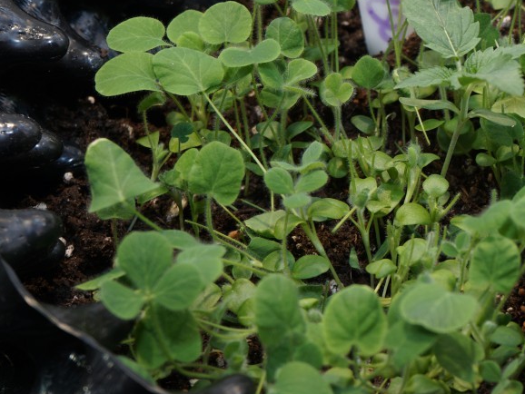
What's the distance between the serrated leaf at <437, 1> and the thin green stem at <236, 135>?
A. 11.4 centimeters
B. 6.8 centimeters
B.
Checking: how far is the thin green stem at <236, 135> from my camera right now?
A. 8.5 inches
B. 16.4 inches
B.
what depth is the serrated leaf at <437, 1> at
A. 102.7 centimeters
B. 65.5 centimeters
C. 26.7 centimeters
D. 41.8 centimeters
D.
